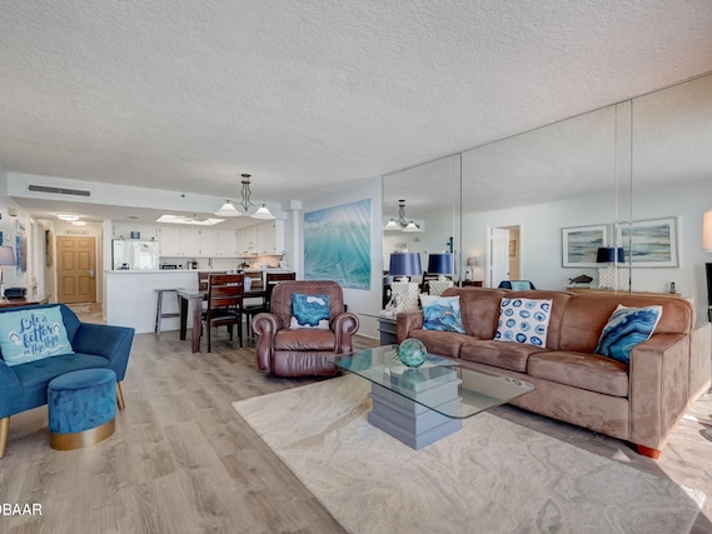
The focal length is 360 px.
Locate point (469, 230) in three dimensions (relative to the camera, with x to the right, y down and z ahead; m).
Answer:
(1.34, -0.43, 4.31)

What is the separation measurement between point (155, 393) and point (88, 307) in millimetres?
7246

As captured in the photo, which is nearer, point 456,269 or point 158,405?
point 158,405

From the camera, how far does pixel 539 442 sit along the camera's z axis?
234 centimetres

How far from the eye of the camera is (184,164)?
4.58 metres

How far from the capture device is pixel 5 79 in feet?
7.99

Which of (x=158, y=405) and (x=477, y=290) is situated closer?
(x=158, y=405)

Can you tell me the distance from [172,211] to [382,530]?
634cm

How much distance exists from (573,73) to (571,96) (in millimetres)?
406

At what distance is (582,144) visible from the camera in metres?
3.40

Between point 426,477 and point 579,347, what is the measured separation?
1.77 meters

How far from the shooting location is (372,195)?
561 centimetres

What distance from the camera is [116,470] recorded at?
6.39 ft

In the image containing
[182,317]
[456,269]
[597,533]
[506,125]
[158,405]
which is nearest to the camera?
[597,533]

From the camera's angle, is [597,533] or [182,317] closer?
[597,533]

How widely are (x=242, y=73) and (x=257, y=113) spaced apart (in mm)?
652

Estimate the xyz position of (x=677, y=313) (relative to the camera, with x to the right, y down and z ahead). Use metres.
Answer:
(2.27, 0.33, 2.64)

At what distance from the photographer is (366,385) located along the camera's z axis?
10.9 ft

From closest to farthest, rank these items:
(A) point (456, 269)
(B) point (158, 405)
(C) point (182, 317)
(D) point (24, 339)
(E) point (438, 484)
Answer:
(E) point (438, 484) → (D) point (24, 339) → (B) point (158, 405) → (A) point (456, 269) → (C) point (182, 317)

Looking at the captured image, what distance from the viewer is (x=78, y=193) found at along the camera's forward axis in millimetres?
5377

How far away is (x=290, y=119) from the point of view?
3.22 metres

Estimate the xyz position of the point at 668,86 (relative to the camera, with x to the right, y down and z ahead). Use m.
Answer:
(2.32, -1.34, 2.77)

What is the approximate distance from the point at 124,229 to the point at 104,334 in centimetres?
639
